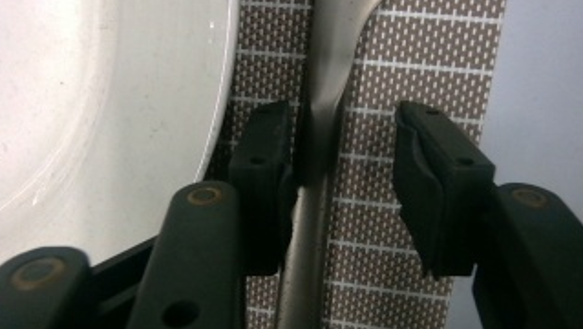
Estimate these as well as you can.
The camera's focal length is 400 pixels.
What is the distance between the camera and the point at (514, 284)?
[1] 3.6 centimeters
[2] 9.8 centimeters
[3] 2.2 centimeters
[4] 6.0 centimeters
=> 4
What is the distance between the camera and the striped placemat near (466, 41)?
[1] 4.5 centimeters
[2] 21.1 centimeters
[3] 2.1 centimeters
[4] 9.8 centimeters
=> 4
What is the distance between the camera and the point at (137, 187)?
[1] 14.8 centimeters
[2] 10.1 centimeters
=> 2
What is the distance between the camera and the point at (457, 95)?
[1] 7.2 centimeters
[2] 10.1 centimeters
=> 2
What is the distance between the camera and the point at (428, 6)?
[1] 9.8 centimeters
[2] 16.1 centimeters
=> 1
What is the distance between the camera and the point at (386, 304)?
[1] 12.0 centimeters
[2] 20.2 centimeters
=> 1
